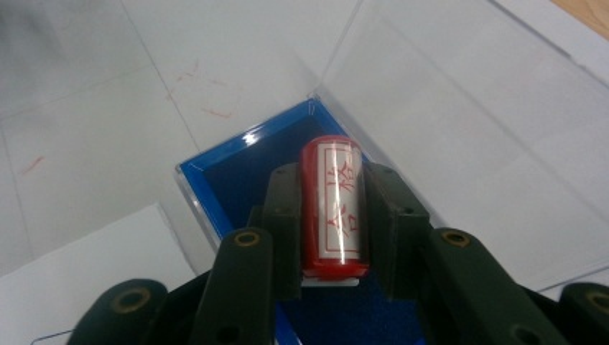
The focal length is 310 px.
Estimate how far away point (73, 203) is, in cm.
16.1
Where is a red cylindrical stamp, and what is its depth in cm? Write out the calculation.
Position in the image: (335, 240)
Opposite edges: (328, 137), (336, 279)
Size in the image = sqrt((336 - 328)^2 + (279 - 137)^2) = 142 px
True size: about 4.2 cm
Distance = focal length * true size / size in the image = 310 * 4.2 / 142 = 9.2 cm
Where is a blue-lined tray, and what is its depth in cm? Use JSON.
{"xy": [339, 315], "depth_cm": 12.9}
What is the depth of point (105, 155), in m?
0.174
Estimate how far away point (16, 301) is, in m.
0.139
